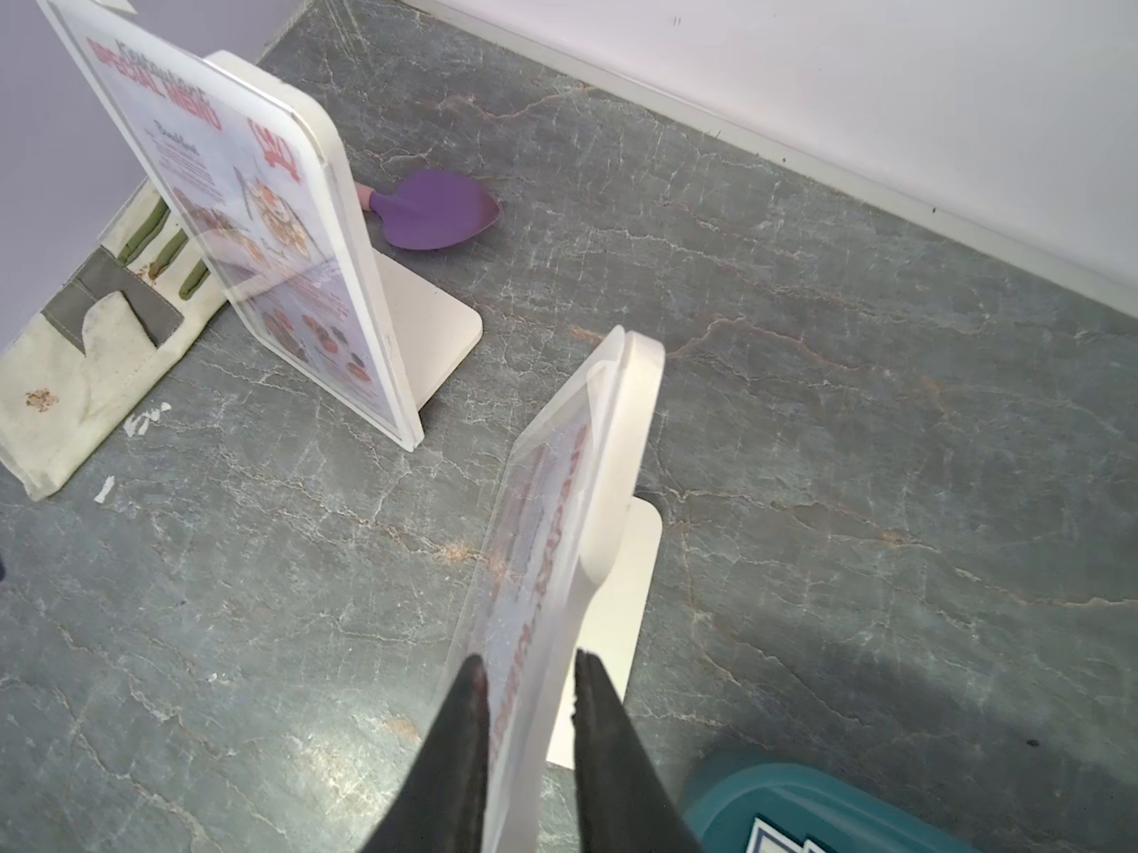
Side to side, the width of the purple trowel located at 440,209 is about ninety-five millimetres.
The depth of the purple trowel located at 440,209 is three hundred eighty-two millimetres.
